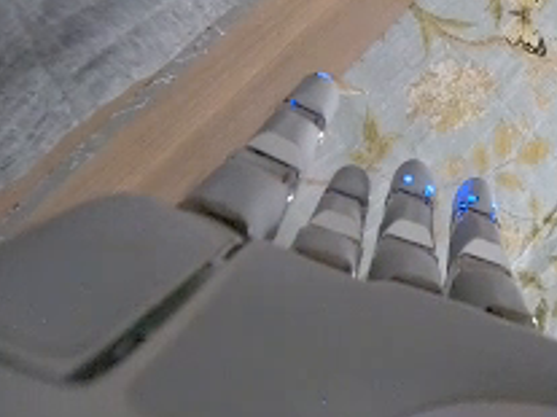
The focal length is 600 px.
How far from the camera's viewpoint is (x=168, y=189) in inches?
18.43

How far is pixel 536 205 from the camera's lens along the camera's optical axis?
1.826 ft

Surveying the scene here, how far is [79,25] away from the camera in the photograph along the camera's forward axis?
0.731 feet

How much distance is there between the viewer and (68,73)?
23.3cm

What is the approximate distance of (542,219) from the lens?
21.85 inches

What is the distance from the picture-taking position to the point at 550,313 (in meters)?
0.546

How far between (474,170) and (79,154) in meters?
0.368

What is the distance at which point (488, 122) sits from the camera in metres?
0.571

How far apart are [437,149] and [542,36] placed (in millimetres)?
164

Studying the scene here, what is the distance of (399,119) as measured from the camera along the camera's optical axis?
1.910 ft

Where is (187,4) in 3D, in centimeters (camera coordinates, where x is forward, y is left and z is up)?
(24.6, 3.2, 7.3)

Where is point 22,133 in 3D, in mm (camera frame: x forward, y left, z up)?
(235, 79, 25)

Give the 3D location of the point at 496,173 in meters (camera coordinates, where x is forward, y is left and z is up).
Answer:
(0.565, -0.215, 0.030)

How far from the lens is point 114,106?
0.314m
